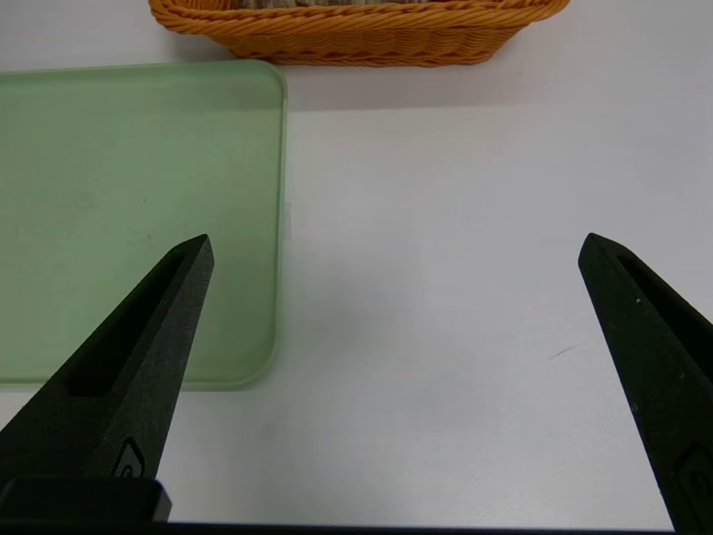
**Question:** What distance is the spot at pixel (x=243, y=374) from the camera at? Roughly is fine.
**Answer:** 34 centimetres

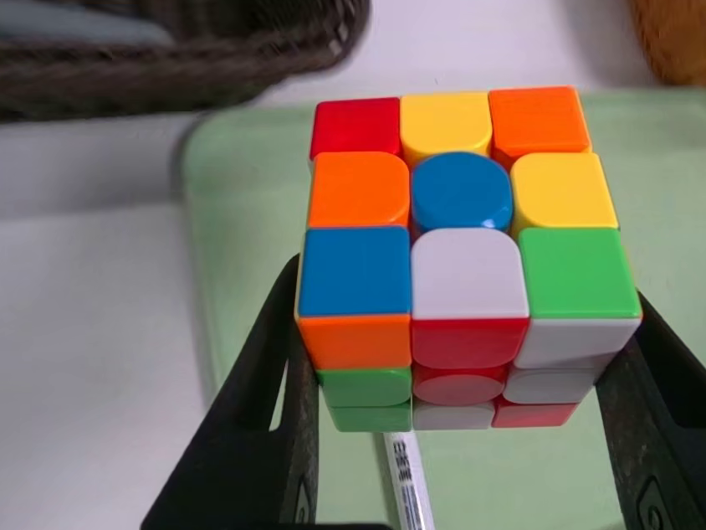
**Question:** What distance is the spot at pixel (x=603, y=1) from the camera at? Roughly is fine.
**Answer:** 39 centimetres

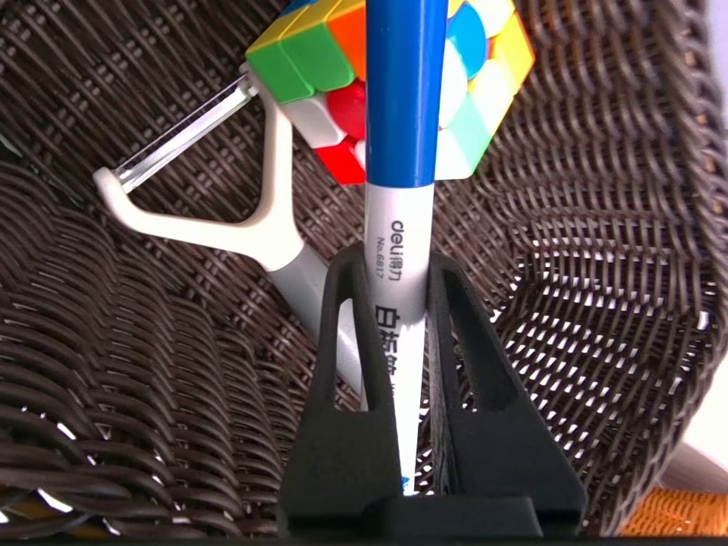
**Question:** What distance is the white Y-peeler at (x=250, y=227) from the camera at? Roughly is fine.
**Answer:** 16 centimetres

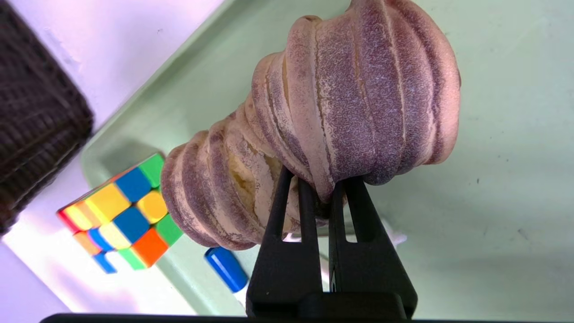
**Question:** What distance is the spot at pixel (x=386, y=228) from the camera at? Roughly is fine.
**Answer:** 16 centimetres

